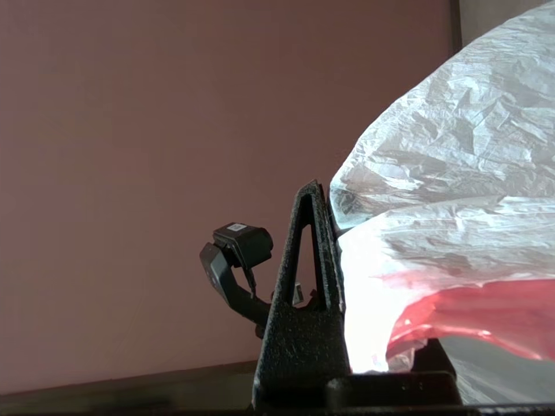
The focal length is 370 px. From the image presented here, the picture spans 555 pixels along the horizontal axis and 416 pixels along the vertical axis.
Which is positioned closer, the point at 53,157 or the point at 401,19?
the point at 53,157

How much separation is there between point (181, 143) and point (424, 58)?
0.797 meters

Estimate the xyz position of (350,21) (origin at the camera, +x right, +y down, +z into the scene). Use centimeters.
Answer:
(21.4, -54.8, 107.8)

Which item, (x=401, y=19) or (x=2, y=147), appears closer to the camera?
(x=2, y=147)

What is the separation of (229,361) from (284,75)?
30.09 inches

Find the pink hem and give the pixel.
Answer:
(506, 312)

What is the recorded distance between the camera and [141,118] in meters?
0.912

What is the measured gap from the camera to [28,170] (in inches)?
33.77

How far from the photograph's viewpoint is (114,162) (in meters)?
0.896

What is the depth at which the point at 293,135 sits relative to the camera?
0.999 metres

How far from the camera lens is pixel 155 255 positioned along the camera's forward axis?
0.910 m

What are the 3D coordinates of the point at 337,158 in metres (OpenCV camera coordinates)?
(0.166, -0.138, 1.030)

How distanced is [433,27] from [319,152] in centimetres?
60.0

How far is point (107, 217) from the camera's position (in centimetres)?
89.3

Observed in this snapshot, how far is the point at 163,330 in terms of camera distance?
913 millimetres

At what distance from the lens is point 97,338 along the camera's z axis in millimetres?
888

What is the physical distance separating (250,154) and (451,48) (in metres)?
0.772
